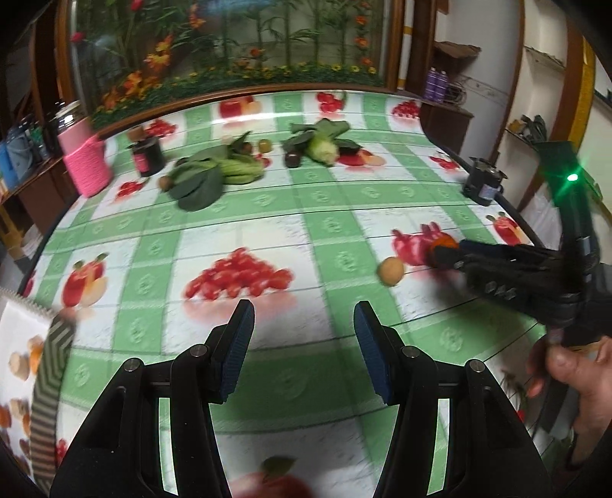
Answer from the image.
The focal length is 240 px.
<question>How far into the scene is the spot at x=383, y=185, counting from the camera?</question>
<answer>30.6 centimeters.</answer>
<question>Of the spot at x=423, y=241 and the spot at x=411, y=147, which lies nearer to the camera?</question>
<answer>The spot at x=423, y=241.</answer>
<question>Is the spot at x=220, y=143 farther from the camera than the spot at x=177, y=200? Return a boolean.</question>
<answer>True</answer>
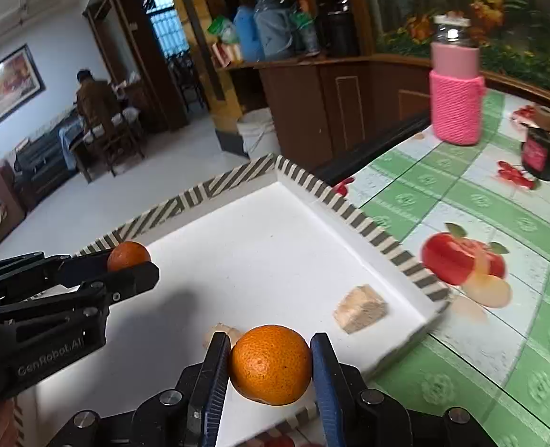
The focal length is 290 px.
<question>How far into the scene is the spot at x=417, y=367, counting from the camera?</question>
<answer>15.4 centimeters.</answer>
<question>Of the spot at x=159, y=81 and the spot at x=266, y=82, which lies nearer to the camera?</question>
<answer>The spot at x=266, y=82.</answer>
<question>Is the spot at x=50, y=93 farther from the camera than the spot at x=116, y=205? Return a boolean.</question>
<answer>True</answer>
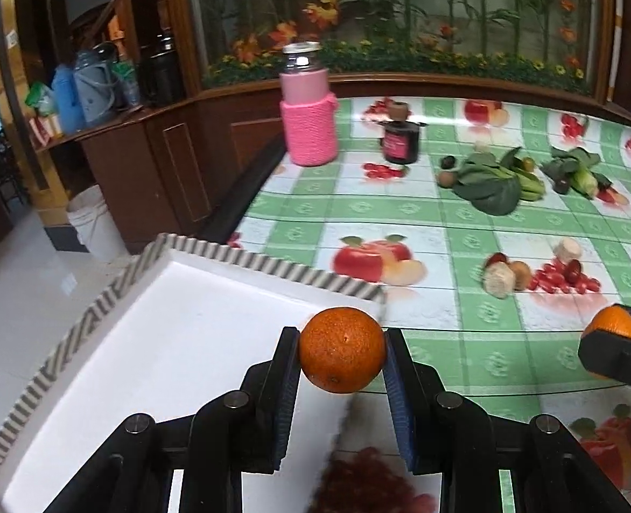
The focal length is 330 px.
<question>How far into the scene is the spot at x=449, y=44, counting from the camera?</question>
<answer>104.3 centimeters.</answer>
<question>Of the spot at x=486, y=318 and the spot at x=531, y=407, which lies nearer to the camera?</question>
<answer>The spot at x=531, y=407.</answer>
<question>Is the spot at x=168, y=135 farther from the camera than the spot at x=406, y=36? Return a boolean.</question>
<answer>True</answer>
